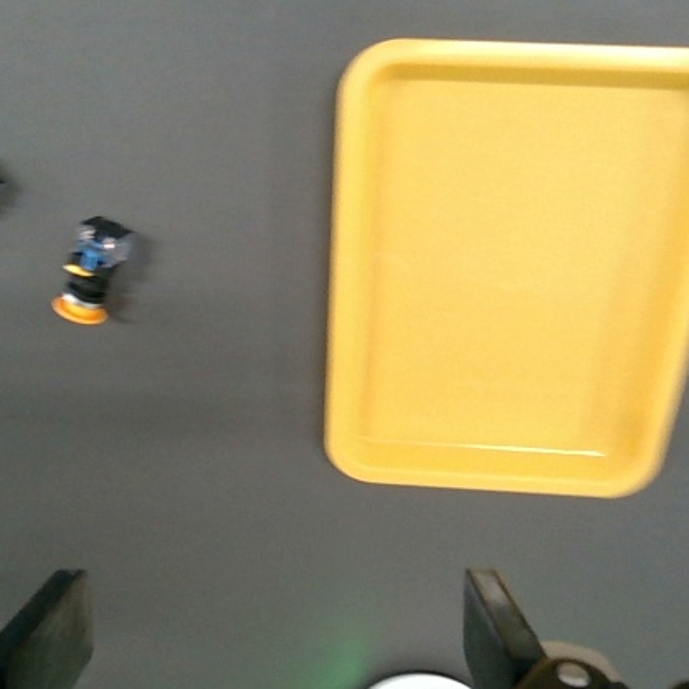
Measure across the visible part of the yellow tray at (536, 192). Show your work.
Actual span ≈ 33.8 cm
Edge pixels: (532, 492), (550, 44)
Span in pixels = √((550 − 532)² + (492 − 44)²) = 448 px
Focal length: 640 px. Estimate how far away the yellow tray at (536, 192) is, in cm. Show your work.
Distance from the camera = focal length × actual span ÷ span in pixels = 640 × 33.8 ÷ 448 = 48.3 cm
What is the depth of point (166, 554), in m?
0.62
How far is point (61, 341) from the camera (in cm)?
54.7
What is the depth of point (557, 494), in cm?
56.1
